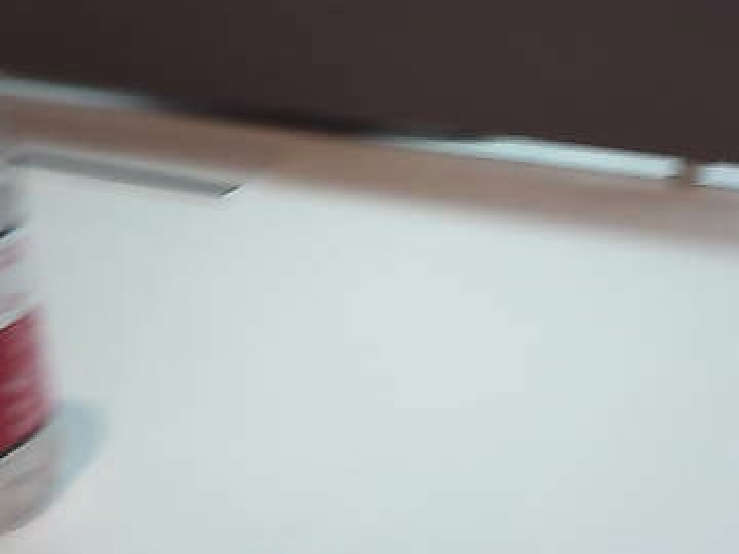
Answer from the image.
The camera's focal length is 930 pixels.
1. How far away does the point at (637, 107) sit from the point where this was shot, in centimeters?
67.8 cm.
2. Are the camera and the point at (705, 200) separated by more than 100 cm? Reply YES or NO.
NO.
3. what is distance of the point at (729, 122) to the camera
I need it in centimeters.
65.8 cm.
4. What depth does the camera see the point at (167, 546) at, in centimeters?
38.7 cm.
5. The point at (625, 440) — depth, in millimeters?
440 mm.
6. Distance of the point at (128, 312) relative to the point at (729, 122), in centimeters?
43.2 cm.
